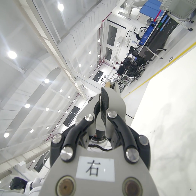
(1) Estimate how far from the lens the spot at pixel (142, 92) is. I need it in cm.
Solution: The camera is 293.7 centimetres from the spot at pixel (142, 92).
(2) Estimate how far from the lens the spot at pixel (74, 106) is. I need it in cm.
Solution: The camera is 682.0 centimetres from the spot at pixel (74, 106).
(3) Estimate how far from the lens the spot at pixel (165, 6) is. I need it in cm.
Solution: The camera is 190.2 centimetres from the spot at pixel (165, 6).
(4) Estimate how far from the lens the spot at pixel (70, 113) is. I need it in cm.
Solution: The camera is 674.8 centimetres from the spot at pixel (70, 113).
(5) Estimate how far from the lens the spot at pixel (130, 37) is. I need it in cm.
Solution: The camera is 383.0 centimetres from the spot at pixel (130, 37).
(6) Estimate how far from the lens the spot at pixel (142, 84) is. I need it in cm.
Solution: The camera is 342.0 centimetres from the spot at pixel (142, 84).
